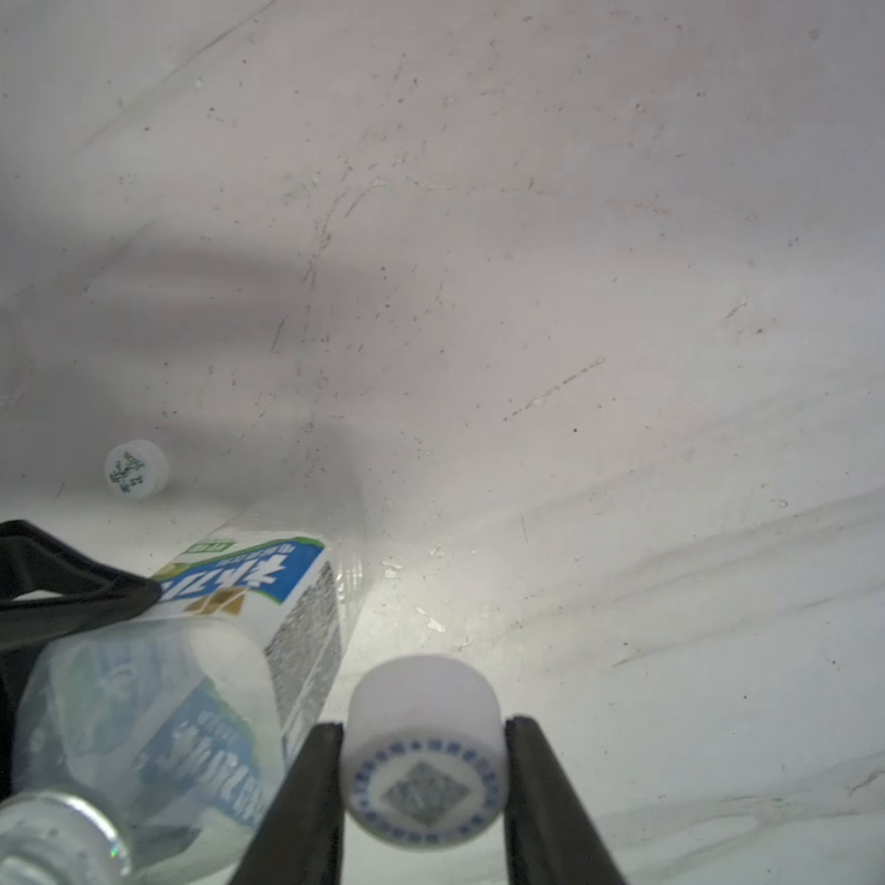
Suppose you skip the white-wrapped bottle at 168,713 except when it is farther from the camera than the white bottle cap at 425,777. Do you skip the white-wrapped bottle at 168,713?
No.

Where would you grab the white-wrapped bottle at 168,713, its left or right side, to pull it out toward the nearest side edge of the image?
Left.

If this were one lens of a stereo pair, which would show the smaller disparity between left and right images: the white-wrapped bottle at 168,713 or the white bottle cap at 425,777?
The white-wrapped bottle.

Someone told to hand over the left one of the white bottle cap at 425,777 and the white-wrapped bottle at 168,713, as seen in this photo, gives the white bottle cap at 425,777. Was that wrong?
Yes.

